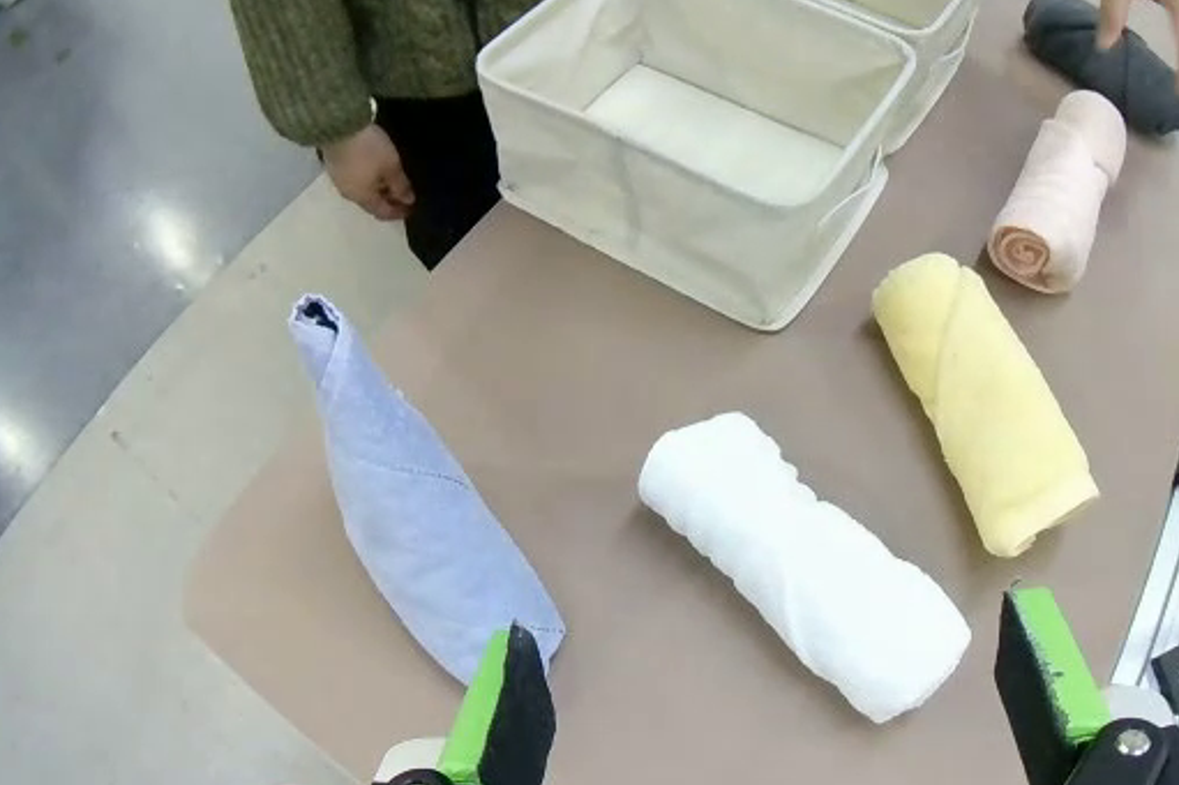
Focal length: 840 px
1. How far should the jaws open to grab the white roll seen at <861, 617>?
3 in
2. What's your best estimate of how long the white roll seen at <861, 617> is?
9 in
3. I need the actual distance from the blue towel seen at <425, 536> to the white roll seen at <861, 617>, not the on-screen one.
10 in
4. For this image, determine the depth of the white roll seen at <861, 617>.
18 in
